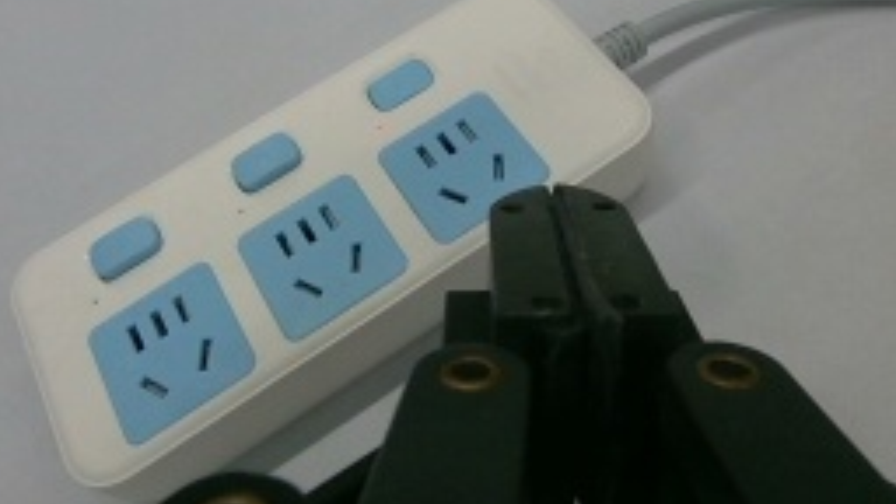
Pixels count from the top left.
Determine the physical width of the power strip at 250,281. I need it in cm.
7.4 cm
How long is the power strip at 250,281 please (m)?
0.165 m
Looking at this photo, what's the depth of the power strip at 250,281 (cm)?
18.8 cm
